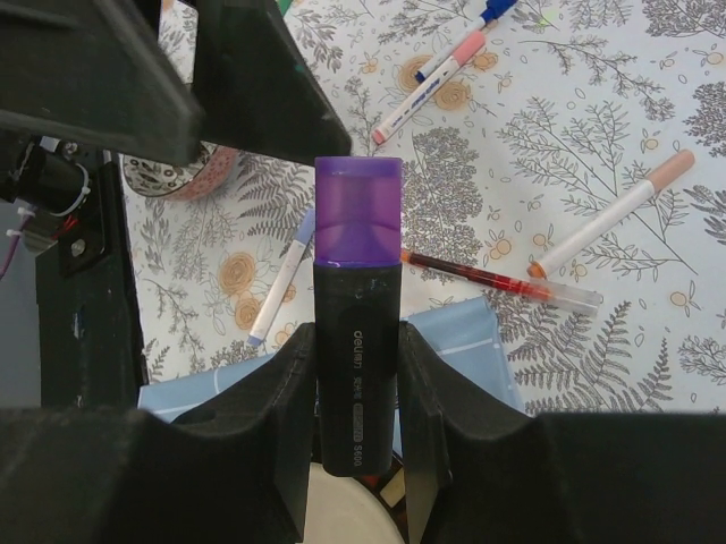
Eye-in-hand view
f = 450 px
Q: Looking at this photo, what's the depth of the point at column 591, row 394 (centimetres)? Return JSON.
A: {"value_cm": 26.6}
Q: What's the distance between the point at column 100, row 219 and the point at column 425, row 413 (centimetres)? Return JSON.
A: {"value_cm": 51.5}
Q: What depth does the camera see the point at column 119, row 255 at (centimetres)? Return JSON.
A: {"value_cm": 47.1}
Q: How much distance separates the camera from the point at column 100, row 219 (centimetres)? Return JSON.
A: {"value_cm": 48.6}
Q: depth of the point at column 425, row 413
(in centimetres) Return JSON.
A: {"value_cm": 7.7}
